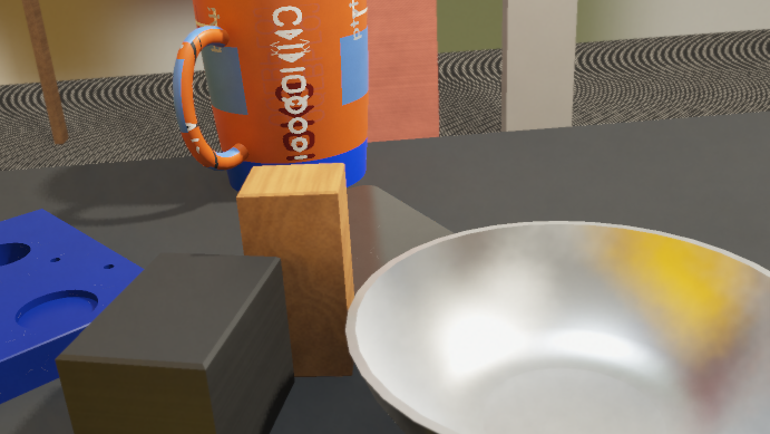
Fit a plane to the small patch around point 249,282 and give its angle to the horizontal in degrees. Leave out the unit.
0
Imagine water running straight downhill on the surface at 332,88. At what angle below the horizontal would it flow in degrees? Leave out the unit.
87
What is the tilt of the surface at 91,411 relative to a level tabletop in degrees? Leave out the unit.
90
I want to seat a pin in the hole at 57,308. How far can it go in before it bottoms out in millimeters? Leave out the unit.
3
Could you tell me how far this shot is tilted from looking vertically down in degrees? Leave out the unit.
67
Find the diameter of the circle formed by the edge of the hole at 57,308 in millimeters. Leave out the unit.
32
